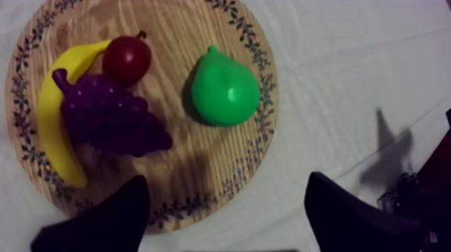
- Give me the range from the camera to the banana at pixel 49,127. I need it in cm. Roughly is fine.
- 21 cm.
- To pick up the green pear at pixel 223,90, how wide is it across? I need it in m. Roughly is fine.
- 0.07 m.
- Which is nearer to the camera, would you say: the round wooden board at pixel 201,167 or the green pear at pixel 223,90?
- The green pear.
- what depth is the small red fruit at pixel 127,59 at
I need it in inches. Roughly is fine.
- 9 in.
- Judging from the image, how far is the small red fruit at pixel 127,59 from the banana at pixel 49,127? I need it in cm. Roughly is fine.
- 10 cm.
